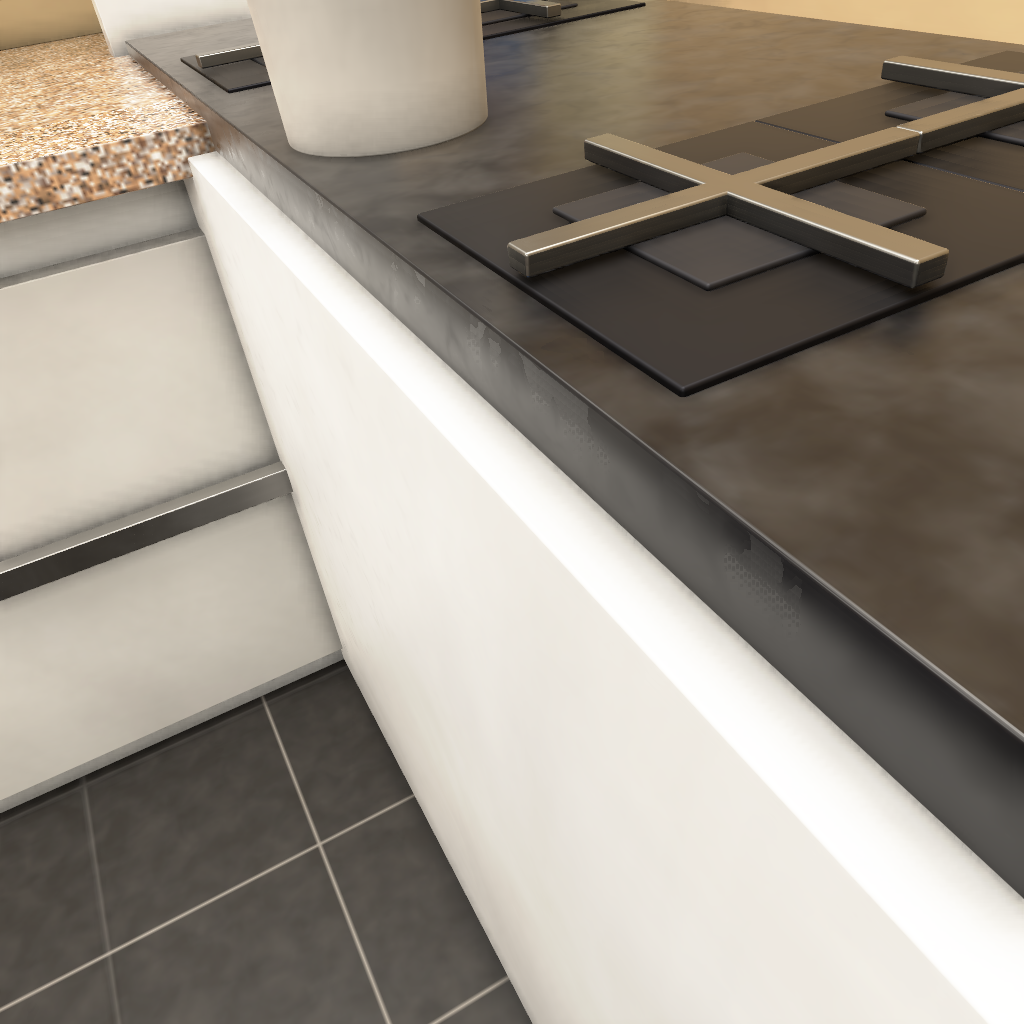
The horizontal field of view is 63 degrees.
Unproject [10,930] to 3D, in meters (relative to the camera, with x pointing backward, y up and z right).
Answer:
(-1.157, -0.580, -0.695)

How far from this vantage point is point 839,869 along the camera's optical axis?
22.8 cm

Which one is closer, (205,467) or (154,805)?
(205,467)

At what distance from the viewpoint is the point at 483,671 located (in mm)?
528

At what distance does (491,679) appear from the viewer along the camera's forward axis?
0.516 m

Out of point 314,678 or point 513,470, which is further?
point 314,678

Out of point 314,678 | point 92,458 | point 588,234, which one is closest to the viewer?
point 588,234

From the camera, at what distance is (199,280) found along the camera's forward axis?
1002 mm

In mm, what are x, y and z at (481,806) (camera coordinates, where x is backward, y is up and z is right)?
(-734, -259, -27)

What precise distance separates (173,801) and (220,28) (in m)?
1.168

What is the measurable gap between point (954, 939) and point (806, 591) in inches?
3.70

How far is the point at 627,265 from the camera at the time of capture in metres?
0.413

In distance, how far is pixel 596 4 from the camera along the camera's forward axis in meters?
1.043

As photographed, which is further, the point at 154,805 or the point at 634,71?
the point at 154,805

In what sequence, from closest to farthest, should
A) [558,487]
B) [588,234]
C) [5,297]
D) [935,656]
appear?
[935,656] → [558,487] → [588,234] → [5,297]

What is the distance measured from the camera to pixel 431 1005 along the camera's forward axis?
3.373ft

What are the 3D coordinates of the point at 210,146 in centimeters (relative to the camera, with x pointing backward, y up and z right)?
(-87.4, 38.2, -31.5)

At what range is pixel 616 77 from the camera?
2.442 feet

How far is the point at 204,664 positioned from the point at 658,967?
1.040m

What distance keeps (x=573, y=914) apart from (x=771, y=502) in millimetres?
401

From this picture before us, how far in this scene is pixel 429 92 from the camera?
60.5cm

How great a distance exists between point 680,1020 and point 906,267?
0.377m

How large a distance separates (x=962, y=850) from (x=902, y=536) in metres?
0.087
